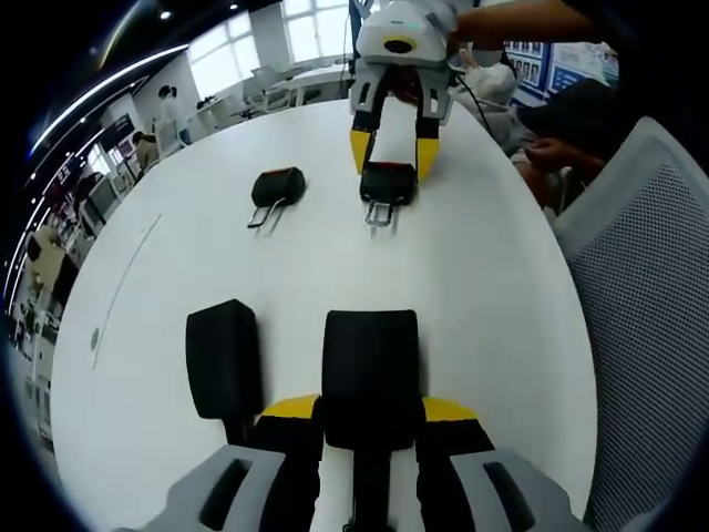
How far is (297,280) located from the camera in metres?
0.18

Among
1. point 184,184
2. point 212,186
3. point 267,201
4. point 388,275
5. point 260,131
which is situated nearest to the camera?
point 388,275

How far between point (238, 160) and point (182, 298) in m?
0.28

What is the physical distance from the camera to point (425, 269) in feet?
0.57

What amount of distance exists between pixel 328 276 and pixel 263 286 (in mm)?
56

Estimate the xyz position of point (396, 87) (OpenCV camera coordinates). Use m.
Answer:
(0.033, -0.222, 0.194)

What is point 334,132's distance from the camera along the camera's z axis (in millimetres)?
335

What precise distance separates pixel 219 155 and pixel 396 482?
0.57 m

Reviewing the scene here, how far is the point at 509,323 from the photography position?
0.14 metres

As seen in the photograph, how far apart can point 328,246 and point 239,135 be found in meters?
0.49

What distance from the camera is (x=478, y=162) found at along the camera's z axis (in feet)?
0.84

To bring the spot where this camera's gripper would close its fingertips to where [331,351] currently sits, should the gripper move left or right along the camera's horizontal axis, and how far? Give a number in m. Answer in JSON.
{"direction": "left", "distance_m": 0.021}

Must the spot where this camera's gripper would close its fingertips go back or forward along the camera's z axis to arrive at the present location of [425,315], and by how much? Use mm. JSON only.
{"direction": "forward", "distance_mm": 41}

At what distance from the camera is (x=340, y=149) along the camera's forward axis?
0.29m

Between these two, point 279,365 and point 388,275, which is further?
point 388,275

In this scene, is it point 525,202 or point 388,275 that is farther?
point 525,202

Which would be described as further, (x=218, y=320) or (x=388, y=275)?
(x=388, y=275)

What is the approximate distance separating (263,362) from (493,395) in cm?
15.6

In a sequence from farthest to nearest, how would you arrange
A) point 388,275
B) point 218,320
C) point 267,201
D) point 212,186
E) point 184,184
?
point 184,184 → point 212,186 → point 267,201 → point 388,275 → point 218,320

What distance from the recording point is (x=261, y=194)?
0.734 ft

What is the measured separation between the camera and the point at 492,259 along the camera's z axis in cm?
17.5

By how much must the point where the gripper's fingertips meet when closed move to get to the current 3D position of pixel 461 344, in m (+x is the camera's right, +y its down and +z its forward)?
(0.059, -0.019, 0.027)

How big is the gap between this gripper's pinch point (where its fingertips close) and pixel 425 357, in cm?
4.4

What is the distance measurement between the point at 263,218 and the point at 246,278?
76 millimetres

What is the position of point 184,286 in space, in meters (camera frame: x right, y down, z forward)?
(-0.190, 0.002, 0.192)

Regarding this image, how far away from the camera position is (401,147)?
28.2 centimetres

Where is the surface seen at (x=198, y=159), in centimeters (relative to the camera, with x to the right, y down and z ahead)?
(-40.5, -30.3, 40.1)
